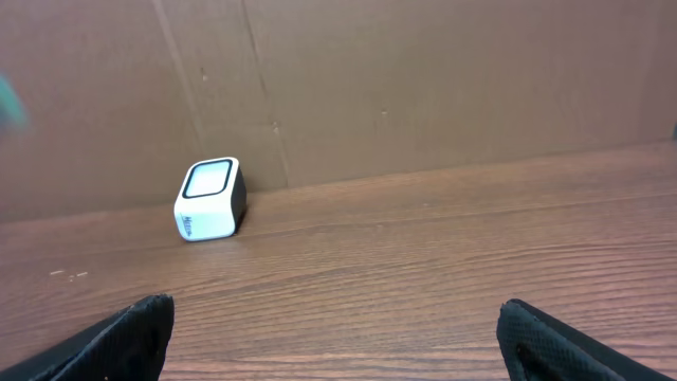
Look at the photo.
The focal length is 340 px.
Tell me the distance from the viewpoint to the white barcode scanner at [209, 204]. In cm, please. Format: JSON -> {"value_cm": 50}
